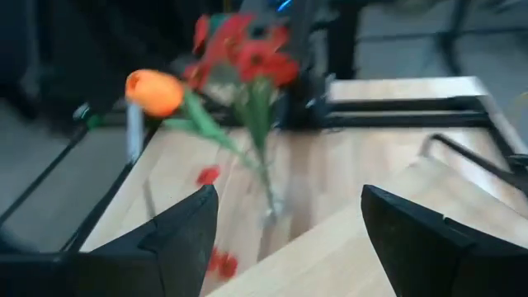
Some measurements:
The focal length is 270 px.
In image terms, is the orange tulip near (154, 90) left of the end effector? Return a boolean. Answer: True
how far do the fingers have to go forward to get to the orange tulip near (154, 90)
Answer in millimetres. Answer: 121
